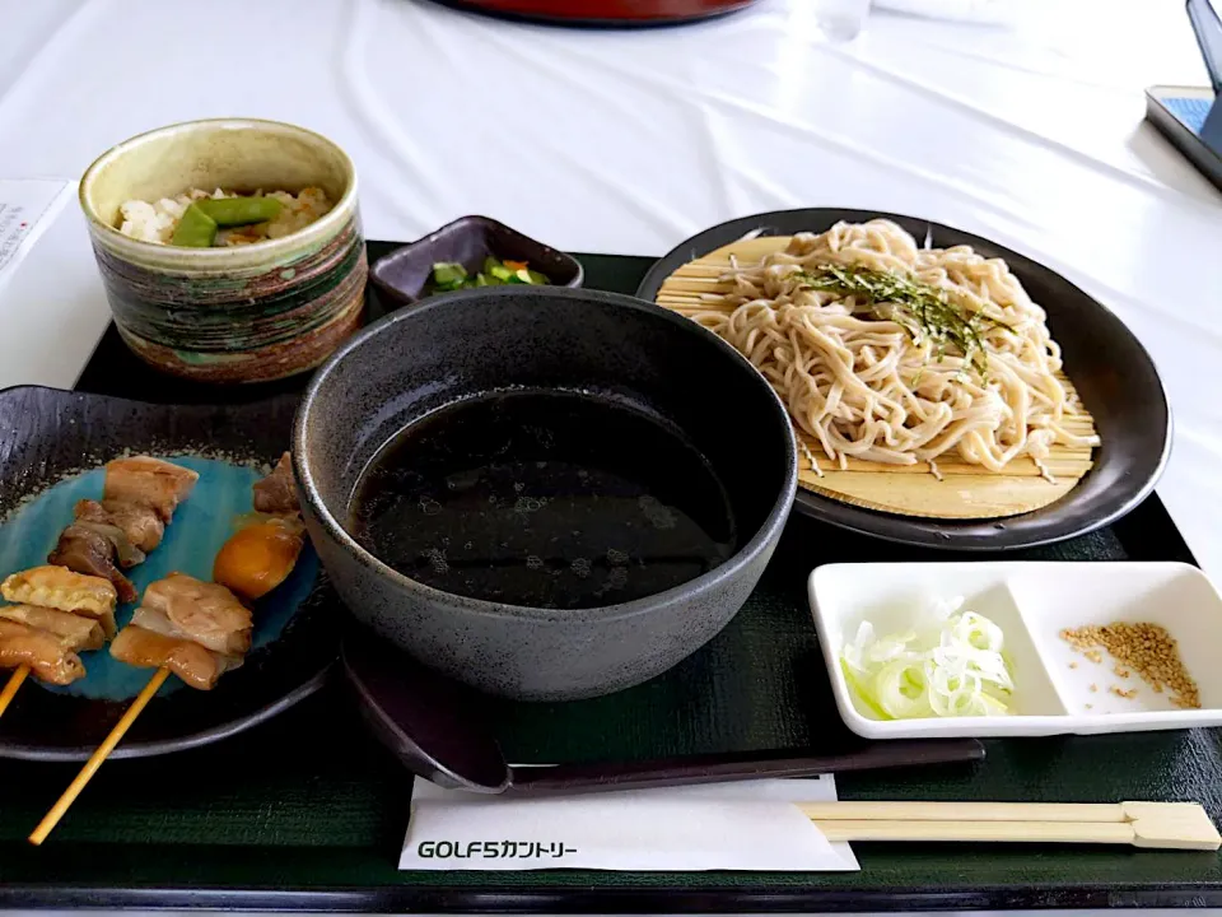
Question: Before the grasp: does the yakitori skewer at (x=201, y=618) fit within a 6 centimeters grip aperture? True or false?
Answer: True.

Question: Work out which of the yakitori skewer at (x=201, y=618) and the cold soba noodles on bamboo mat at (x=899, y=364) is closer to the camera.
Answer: The yakitori skewer.

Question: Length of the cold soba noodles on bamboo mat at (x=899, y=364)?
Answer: 16.3 centimeters.

